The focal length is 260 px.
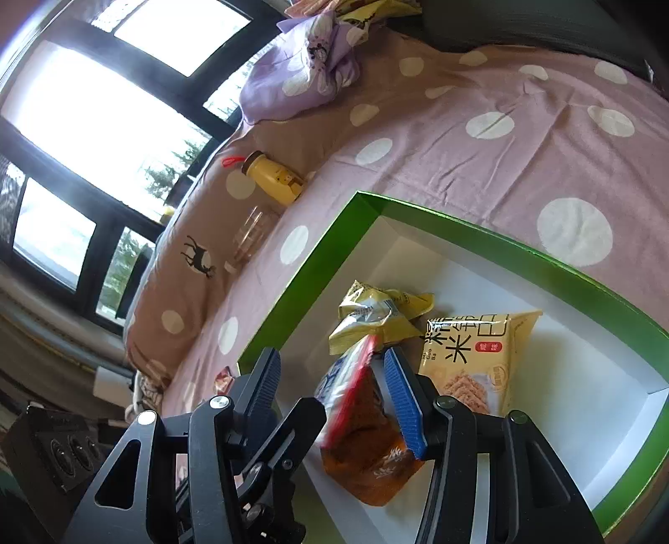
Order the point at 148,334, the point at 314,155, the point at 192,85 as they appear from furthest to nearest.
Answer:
the point at 192,85 → the point at 148,334 → the point at 314,155

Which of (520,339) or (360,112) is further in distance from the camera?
(360,112)

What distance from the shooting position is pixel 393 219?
0.703ft

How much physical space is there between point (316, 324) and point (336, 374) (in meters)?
0.094

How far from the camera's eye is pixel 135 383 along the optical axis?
0.634 meters

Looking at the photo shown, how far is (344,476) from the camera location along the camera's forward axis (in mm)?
129

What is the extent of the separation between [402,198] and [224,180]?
41.8cm

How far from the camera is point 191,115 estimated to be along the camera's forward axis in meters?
0.833

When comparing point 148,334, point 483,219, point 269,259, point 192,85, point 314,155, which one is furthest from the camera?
point 192,85

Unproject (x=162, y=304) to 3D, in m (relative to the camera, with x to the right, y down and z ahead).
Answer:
(-0.450, 0.048, 0.573)

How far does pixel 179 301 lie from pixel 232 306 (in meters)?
0.226

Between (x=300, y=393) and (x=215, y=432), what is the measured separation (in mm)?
204

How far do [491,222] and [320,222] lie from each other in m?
0.243

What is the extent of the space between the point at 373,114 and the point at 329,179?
19.9 centimetres

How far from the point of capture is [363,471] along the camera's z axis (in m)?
0.124

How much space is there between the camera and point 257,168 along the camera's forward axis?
0.473 m

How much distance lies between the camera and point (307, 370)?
0.262m

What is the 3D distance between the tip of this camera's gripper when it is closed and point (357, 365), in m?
0.028

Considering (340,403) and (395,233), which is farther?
(395,233)

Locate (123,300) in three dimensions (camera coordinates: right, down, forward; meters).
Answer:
(-1.184, 0.081, 1.112)

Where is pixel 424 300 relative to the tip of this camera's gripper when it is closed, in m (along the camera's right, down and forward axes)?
(0.069, -0.026, 0.059)

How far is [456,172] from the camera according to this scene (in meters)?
0.238

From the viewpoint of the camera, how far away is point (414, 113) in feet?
1.155

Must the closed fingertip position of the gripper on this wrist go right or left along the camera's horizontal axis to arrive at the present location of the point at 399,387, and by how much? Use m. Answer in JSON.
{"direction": "right", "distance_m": 0.025}

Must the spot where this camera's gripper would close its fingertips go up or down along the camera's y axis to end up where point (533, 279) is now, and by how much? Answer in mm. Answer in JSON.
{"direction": "up", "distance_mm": 40}

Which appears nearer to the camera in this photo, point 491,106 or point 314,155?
point 491,106

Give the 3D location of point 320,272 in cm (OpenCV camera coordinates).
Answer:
(-1.1, -1.3, 23.2)
